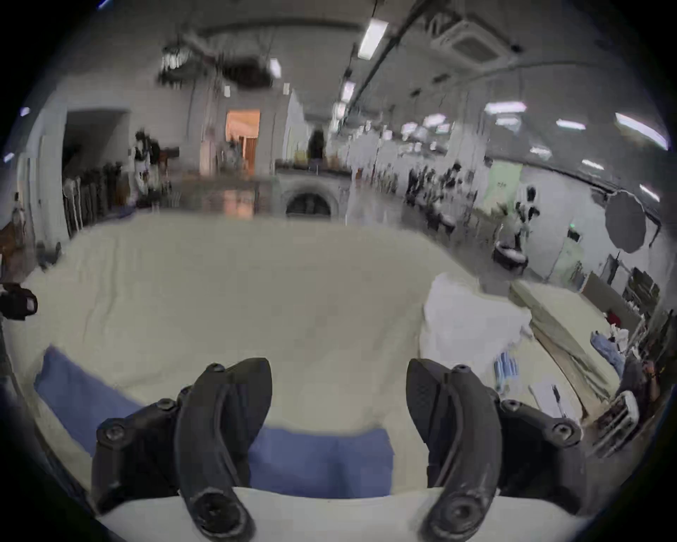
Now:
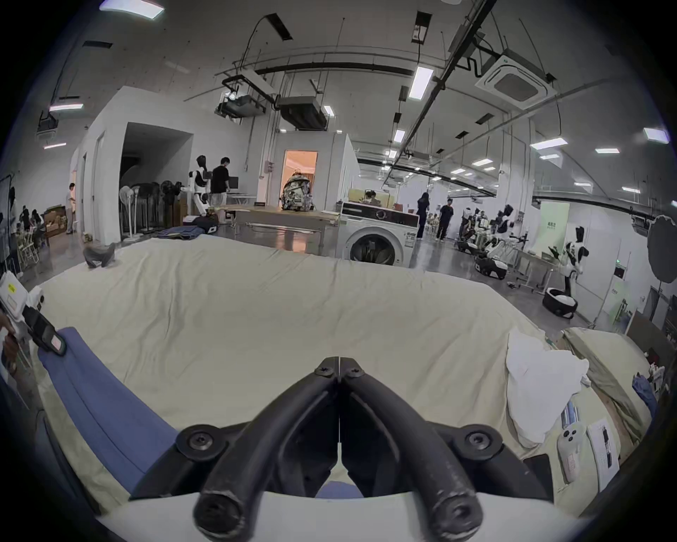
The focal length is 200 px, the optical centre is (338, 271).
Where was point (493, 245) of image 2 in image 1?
[441, 200]
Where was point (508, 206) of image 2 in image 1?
[456, 163]
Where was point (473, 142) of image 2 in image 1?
[426, 100]
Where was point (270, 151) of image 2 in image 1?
[212, 115]
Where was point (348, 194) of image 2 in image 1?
[295, 155]
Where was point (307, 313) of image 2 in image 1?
[220, 268]
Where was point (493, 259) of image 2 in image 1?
[441, 215]
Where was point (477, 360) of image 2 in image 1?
[390, 303]
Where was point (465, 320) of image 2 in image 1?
[384, 265]
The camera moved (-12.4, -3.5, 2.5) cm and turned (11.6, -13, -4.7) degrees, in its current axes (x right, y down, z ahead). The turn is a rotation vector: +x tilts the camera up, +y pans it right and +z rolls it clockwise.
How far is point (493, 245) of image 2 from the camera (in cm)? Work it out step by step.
In image 1: (441, 200)
Lens distortion: too large to triangulate
Estimated depth ~ 350.1 cm
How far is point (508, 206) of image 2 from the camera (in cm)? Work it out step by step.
In image 1: (456, 163)
Lens distortion: too large to triangulate
Estimated depth ~ 305.1 cm
